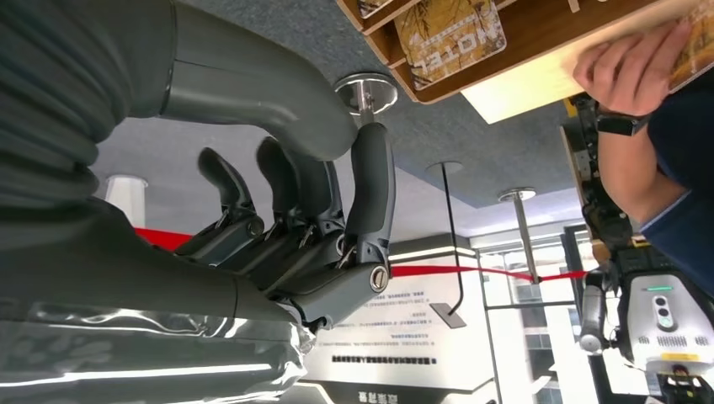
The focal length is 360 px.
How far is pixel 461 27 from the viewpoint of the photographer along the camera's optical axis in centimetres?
18.1

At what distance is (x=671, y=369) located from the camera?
150.5 cm

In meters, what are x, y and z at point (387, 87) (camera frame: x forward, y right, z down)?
(1.799, 0.158, -0.591)

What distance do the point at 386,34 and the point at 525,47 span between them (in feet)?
0.25

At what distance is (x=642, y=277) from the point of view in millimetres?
1554

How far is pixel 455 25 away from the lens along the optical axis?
0.601 ft

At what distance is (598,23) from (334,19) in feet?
4.59

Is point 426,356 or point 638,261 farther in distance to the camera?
point 426,356

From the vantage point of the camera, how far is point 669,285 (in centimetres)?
150.6

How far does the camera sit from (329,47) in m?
1.53

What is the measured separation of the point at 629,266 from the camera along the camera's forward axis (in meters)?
1.60

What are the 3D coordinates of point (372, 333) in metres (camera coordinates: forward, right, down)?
(5.777, 0.266, 2.027)

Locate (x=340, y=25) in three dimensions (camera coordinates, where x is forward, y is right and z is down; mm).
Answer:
(1422, -60, -714)

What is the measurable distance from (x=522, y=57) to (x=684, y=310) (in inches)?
73.41

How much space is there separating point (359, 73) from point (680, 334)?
5.772 ft

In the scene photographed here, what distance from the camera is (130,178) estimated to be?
2499 millimetres

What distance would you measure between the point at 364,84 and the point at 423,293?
4.48m

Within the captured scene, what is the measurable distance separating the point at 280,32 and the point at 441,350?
493.5 centimetres

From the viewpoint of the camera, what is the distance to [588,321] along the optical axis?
174.7 cm
